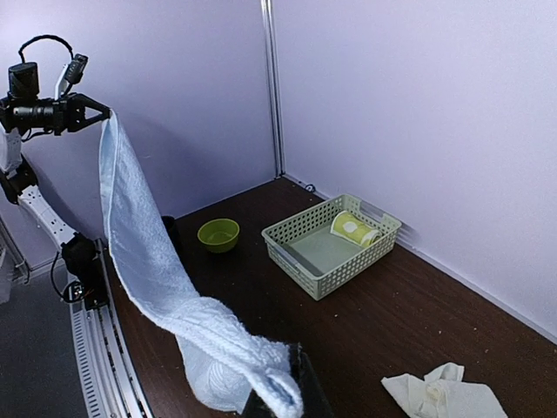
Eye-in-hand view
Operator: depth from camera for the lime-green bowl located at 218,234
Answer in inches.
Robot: 31.9in.
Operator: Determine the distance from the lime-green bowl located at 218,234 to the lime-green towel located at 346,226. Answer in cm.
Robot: 35.2cm.
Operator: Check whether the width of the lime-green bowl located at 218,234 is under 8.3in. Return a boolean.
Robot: True
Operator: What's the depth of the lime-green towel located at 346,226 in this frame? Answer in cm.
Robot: 75.6cm.
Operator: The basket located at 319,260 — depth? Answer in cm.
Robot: 71.4cm.
